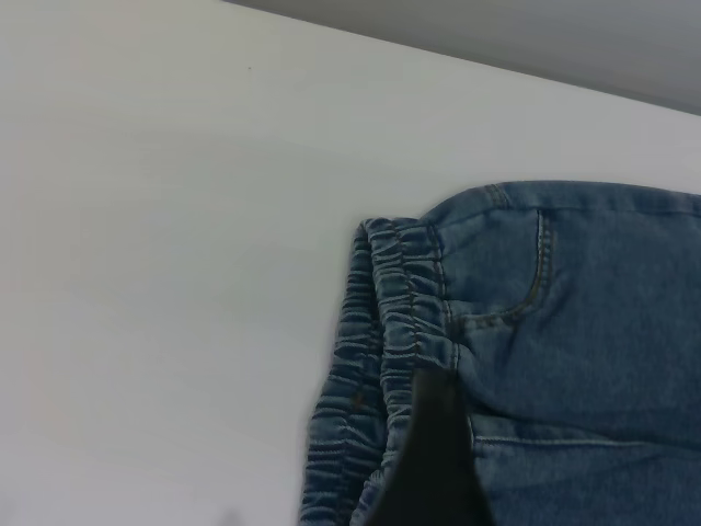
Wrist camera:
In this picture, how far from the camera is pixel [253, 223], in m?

0.395 m from the camera.

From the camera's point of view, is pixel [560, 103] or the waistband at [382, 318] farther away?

That would be pixel [560, 103].

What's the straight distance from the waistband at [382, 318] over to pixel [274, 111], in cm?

I'd say 16.5 cm.

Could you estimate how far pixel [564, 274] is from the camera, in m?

0.414 m from the camera.

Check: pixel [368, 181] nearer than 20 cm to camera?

no

